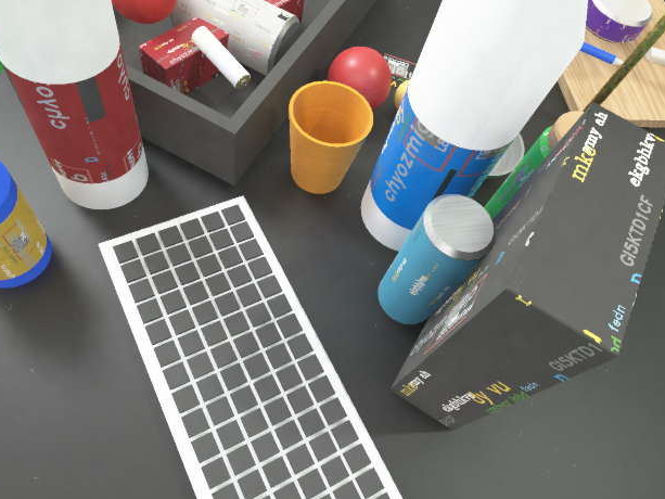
- How much distance lies between the can at pixel x=617, y=15 and the keyboard at pixel x=243, y=370, point to point? Reply in plain English.
- The straight-line distance between the can at pixel x=617, y=15 and the keyboard at pixel x=243, y=370 is 62.9 cm.
- distance camera the can at pixel x=617, y=15
Reply in plain English.
- By my estimate, the can at pixel x=617, y=15 is 66.1 cm from the camera.
- Is the ball at pixel x=362, y=74 more remote from the camera than point x=454, y=316?
- yes
- Is the box at pixel x=548, y=276 at less than 63 cm from the camera?
- yes
- What depth does the camera see the keyboard at pixel x=243, y=370 at? Reply in plain English.
- The keyboard at pixel x=243, y=370 is at a depth of 40.7 cm.
- how far away is point x=199, y=94 from the camera in this shot
Reply in plain English.
- The scene depth at point x=199, y=94 is 54.2 cm.
